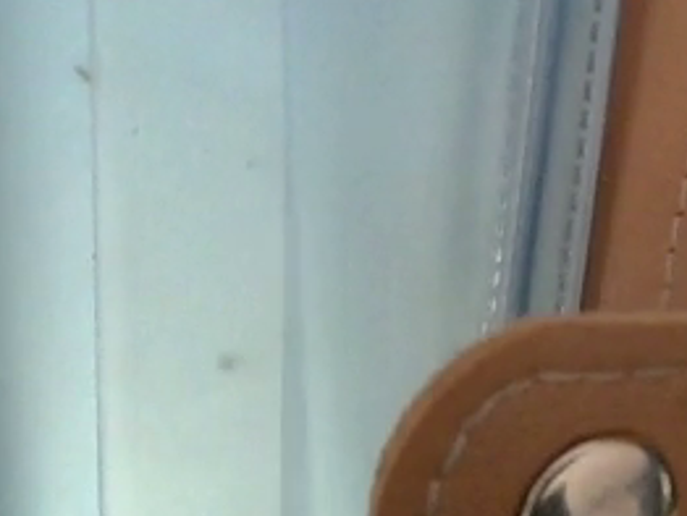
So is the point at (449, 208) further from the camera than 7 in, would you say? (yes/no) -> no
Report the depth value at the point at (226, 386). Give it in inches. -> Somewhere near 3.6 in.
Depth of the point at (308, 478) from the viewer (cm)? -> Close to 9.2 cm.
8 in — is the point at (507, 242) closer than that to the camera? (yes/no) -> yes
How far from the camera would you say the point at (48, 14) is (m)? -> 0.088 m from the camera.
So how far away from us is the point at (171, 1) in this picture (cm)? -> The point at (171, 1) sits about 8.4 cm away.
